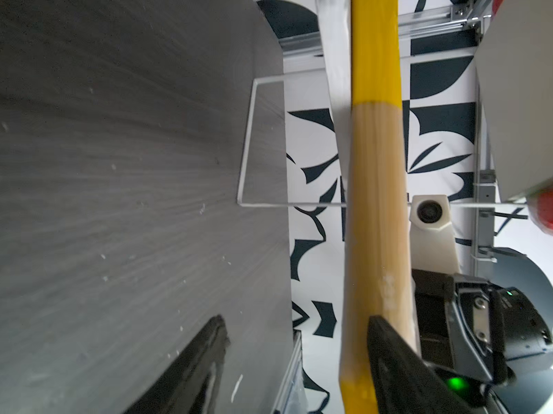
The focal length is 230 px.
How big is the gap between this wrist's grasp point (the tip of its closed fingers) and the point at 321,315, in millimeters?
624

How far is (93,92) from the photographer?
0.158 meters

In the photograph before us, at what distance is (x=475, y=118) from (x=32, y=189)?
2.268ft

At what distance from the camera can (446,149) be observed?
50.2 centimetres

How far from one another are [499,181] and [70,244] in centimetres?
38.9

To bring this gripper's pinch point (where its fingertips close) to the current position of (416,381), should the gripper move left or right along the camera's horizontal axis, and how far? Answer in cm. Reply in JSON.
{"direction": "right", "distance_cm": 3.0}

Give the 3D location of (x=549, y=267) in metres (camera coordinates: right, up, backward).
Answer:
(0.601, -0.126, -0.465)

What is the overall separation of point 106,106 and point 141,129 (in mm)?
27

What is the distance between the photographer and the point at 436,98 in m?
0.497

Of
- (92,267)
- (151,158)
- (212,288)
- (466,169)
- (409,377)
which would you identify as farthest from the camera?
(466,169)

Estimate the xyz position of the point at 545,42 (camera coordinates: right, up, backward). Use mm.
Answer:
(232, 133, -175)

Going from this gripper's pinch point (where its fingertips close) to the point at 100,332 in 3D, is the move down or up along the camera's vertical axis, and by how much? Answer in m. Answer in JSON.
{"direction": "down", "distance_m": 0.030}

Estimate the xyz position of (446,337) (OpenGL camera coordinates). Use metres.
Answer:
(0.122, -0.087, -0.159)

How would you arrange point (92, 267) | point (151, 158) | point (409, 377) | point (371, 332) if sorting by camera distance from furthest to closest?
point (151, 158) > point (92, 267) > point (371, 332) > point (409, 377)

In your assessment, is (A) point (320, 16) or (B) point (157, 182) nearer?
(A) point (320, 16)

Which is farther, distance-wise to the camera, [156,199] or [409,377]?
[156,199]

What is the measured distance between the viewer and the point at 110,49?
167mm

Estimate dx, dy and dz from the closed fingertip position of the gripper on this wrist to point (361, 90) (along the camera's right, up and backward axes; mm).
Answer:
(33, 99, -10)

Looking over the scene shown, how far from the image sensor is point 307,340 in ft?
2.247

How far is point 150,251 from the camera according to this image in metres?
0.202

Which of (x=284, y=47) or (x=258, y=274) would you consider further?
(x=284, y=47)

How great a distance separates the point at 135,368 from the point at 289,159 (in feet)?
1.686

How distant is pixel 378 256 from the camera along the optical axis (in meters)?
0.095

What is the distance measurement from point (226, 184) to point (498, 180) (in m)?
0.324

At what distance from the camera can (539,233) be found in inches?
18.21

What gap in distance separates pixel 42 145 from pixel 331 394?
82.3 centimetres

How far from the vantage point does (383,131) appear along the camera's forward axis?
0.333ft
